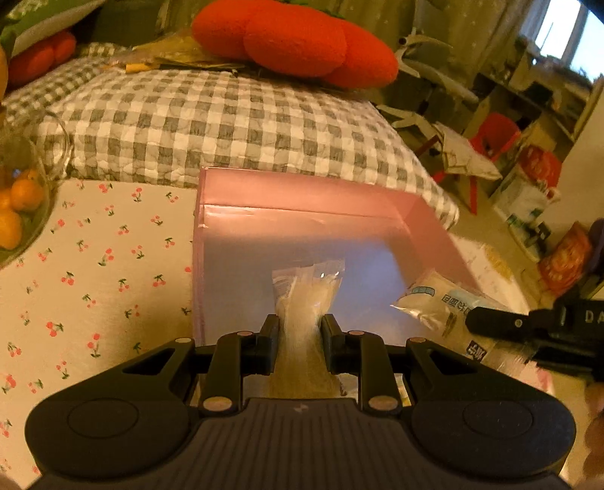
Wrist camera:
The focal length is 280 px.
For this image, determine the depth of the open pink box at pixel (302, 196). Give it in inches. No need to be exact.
11 inches.
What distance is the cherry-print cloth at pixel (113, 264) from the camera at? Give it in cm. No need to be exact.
20 centimeters.
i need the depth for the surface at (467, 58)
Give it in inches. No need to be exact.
55 inches.
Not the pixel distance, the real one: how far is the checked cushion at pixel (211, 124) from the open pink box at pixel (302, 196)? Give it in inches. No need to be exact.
5 inches.
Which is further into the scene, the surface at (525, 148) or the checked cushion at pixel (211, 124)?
The surface at (525, 148).
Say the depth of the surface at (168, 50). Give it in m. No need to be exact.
0.32 meters.
